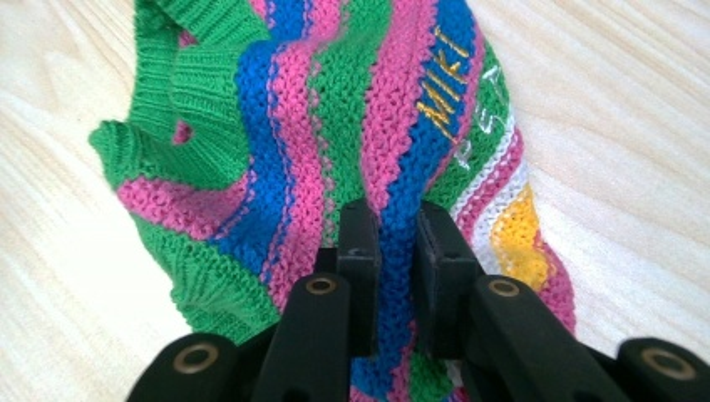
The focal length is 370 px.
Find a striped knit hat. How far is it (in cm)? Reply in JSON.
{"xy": [317, 104], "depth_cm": 8.7}
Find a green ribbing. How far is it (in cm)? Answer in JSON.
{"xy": [454, 180], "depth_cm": 9.7}
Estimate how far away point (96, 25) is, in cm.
15.8
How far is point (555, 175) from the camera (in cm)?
12.9
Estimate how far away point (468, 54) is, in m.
0.091
